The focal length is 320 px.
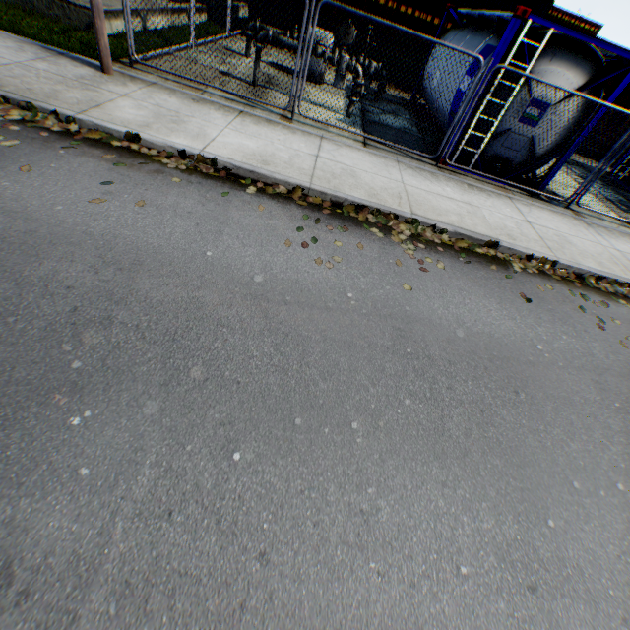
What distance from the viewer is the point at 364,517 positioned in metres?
2.27

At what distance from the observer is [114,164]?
4.56 meters

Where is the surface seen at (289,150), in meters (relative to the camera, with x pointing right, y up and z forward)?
(-0.49, 3.25, 6.21)

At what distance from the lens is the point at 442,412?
3.07 meters

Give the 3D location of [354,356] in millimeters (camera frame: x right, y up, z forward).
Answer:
(415, -435, 3275)

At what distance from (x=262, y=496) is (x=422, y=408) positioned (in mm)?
1692

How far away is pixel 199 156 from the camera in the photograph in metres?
5.12

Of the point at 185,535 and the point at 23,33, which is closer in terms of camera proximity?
the point at 185,535

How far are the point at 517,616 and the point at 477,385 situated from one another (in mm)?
1884

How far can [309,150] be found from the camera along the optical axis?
649cm

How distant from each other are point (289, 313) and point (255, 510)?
189 cm

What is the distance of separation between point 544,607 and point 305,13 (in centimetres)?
911

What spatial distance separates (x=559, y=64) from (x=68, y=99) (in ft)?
31.6

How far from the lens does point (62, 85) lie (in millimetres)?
5551

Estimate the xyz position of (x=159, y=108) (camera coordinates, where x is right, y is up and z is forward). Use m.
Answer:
(-2.93, 3.90, 5.95)

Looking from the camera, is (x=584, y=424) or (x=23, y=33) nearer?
(x=584, y=424)

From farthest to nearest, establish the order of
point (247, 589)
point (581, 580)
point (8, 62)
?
point (8, 62) > point (581, 580) > point (247, 589)

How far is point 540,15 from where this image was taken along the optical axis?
23.1m

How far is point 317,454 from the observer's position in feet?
8.17

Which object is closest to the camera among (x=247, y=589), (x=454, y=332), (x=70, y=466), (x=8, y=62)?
(x=247, y=589)

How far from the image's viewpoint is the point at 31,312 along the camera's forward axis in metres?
2.69

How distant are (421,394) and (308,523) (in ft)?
5.35

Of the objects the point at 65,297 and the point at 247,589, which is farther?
the point at 65,297
